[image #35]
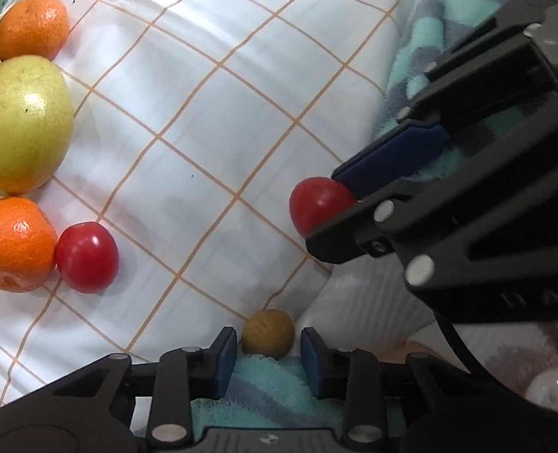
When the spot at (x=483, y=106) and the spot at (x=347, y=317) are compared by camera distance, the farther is the spot at (x=347, y=317).
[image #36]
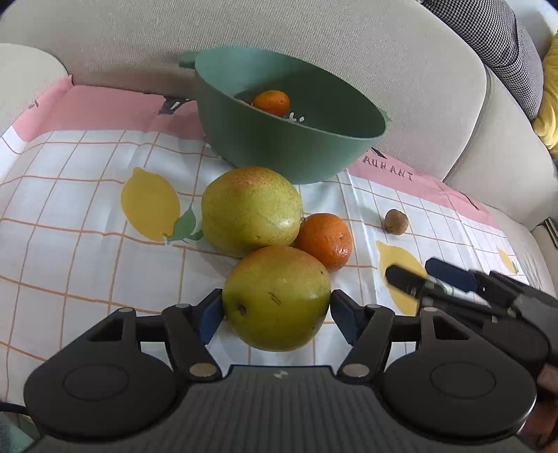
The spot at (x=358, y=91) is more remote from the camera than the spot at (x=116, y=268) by 12.2 centimetres.
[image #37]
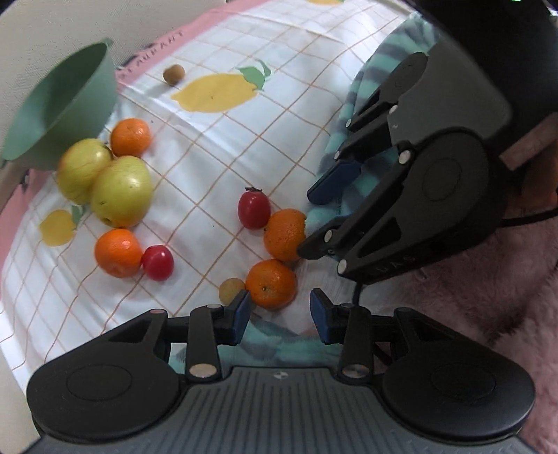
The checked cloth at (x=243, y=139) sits 26.0 centimetres from the camera.
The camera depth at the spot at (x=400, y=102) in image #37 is 10.8 centimetres.
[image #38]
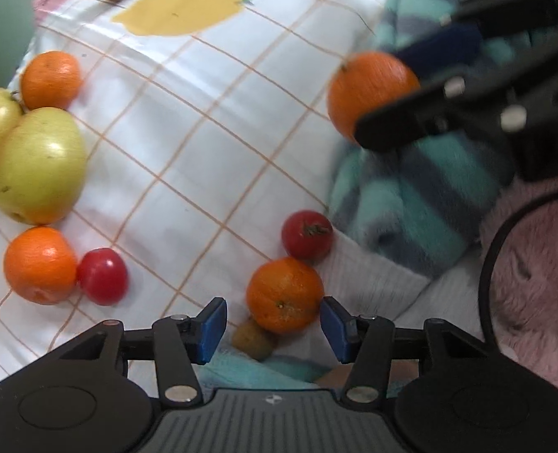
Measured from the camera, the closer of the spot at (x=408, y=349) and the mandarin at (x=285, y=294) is the spot at (x=408, y=349).
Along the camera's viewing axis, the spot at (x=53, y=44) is 17.6 centimetres out.
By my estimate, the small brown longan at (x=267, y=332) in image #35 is 15.0 centimetres from the camera.
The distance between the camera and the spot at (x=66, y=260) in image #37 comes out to 21.6 centimetres.
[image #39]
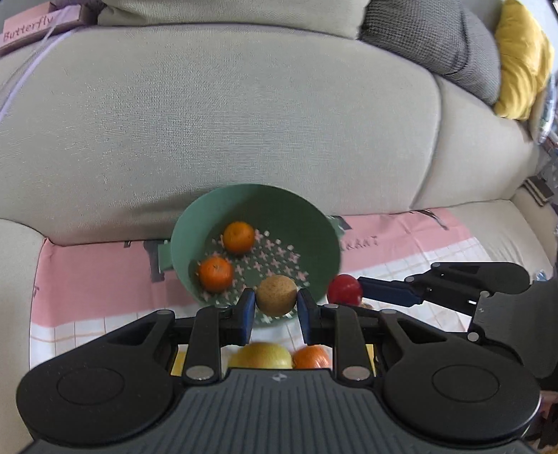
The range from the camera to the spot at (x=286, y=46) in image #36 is 28.7 centimetres.
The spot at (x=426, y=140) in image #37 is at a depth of 8.7 centimetres.
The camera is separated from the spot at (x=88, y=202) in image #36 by 16.6 centimetres.
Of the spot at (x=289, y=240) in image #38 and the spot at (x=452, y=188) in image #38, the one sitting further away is the spot at (x=289, y=240) in image #38.
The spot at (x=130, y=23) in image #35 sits 15.1 centimetres from the camera.
